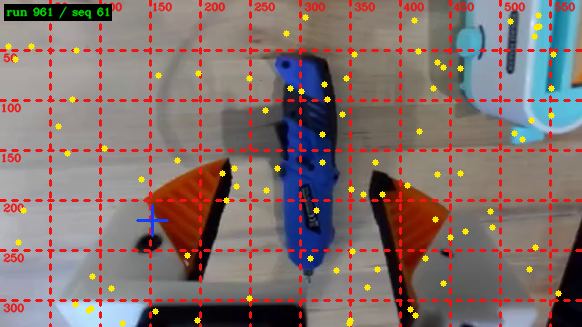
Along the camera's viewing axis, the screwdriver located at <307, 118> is 0.28 metres out.
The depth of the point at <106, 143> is 0.30 metres.
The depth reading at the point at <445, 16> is 0.30 metres.
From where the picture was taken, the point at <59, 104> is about 0.29 metres away.
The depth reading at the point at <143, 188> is 0.32 metres.
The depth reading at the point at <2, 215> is 0.31 metres.
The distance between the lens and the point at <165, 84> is 0.29 metres.
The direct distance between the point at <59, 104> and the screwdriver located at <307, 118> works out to 0.21 metres.
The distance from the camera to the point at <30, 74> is 0.28 metres.
